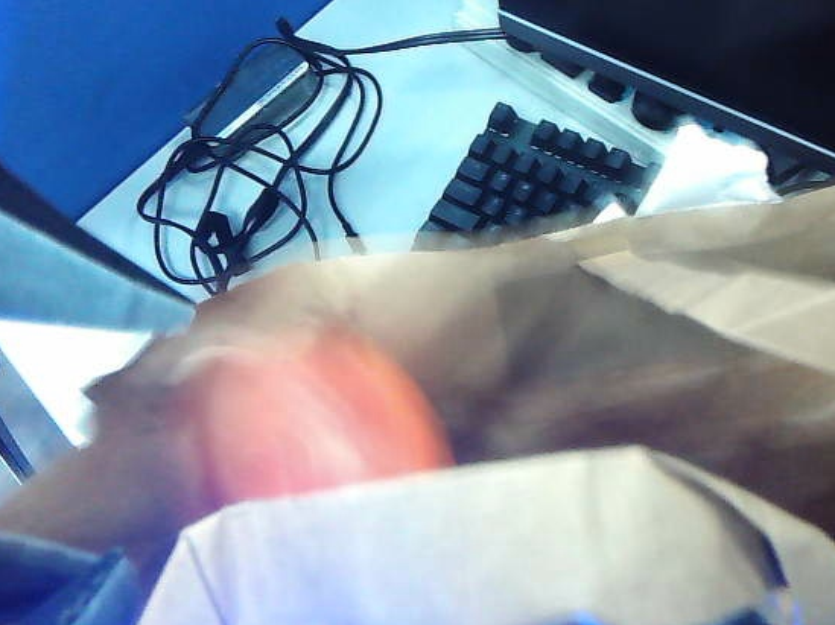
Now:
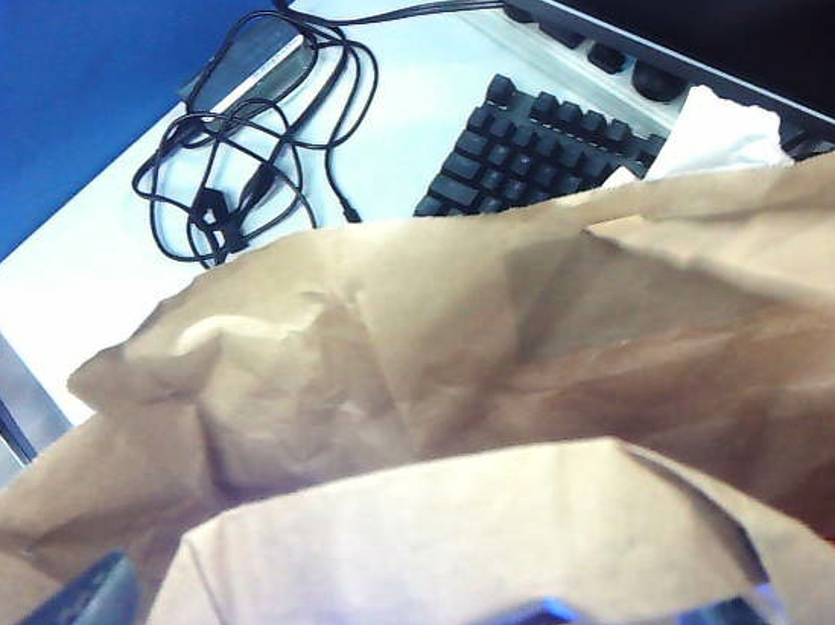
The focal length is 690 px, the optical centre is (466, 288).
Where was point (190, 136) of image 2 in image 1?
[196, 160]
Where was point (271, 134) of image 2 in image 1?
[275, 159]
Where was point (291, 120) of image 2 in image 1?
[295, 145]
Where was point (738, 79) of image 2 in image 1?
[736, 112]
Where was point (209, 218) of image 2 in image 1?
[213, 241]
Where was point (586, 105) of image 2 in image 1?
[586, 133]
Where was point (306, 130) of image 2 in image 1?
[310, 154]
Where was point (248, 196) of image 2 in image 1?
[252, 220]
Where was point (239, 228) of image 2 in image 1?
[243, 251]
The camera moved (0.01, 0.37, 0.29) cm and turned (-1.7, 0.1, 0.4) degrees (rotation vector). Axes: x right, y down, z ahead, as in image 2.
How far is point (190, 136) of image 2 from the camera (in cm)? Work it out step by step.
Match in image 1: (196, 160)
Lens distortion: small
With the camera's turn undone = (196, 160) rotated by (1.7, -0.1, -0.4) degrees = (192, 141)
Parallax in y = 141 − 136 = 5 px, too small to triangulate
Estimated depth ≈ 57.5 cm
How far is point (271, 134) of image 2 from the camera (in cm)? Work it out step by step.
Match in image 1: (275, 159)
Lens distortion: small
With the camera's turn undone = (275, 159) rotated by (1.7, -0.1, -0.4) degrees = (272, 139)
Parallax in y = 139 − 134 = 5 px, too small to triangulate
Estimated depth ≈ 57.0 cm
